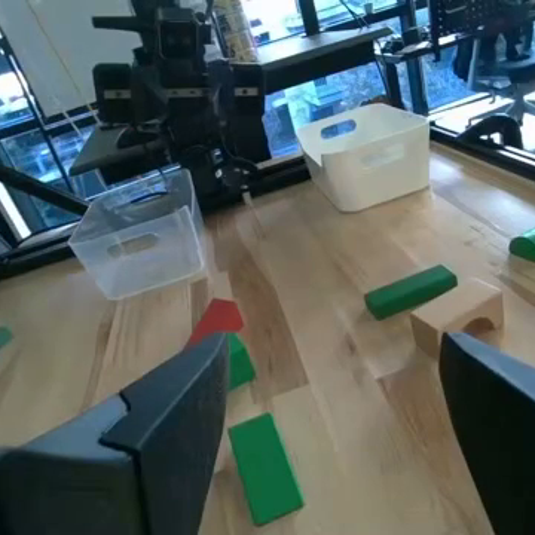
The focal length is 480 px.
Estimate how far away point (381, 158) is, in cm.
57.6
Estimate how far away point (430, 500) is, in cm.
25.5
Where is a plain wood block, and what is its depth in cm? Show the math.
Location: (471, 303)
Edges: (414, 335), (502, 295)
Span in the image = sqrt((502 - 414)**2 + (335 - 295)**2) = 97 px
Physical span ~ 6.8 cm
Distance from the camera = focal length * physical span / span in the image = 480 * 6.8 / 97 = 33.6 cm
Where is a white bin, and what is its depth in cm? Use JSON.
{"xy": [366, 146], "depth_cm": 56.4}
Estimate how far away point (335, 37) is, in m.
1.20
